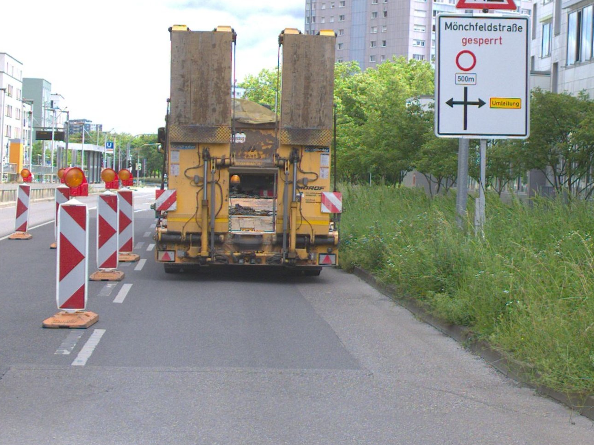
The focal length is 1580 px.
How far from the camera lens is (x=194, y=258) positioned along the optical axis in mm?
21417

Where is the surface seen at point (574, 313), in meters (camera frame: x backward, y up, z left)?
(-11.87, -0.68, -2.09)

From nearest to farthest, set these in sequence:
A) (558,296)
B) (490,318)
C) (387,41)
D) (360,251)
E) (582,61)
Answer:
(558,296) < (490,318) < (387,41) < (360,251) < (582,61)

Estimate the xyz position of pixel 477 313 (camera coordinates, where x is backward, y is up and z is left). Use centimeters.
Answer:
(-1475, -85, -169)

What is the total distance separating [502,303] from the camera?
1407 centimetres

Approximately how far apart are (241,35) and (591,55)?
125 ft

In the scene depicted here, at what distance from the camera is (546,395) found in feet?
36.4

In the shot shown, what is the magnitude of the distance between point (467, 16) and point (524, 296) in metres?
7.45

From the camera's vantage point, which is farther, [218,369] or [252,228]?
[252,228]

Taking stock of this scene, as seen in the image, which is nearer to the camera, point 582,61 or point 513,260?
point 513,260

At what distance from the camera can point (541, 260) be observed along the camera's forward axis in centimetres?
1533

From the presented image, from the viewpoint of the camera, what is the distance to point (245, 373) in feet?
39.7

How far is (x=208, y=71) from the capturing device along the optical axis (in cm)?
2100

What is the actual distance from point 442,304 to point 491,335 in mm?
3188

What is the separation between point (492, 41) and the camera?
20571mm

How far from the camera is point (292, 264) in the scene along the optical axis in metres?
21.5

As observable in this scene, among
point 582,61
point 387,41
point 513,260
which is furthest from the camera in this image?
point 582,61

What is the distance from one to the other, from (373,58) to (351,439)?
11935 mm

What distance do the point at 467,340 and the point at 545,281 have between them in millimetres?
1121

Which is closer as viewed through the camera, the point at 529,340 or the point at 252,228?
the point at 529,340

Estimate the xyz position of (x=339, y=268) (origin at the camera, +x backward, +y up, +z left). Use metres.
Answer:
(-24.99, -0.73, -0.67)

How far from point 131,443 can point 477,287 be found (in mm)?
7123

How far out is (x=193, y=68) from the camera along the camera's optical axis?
20977 mm
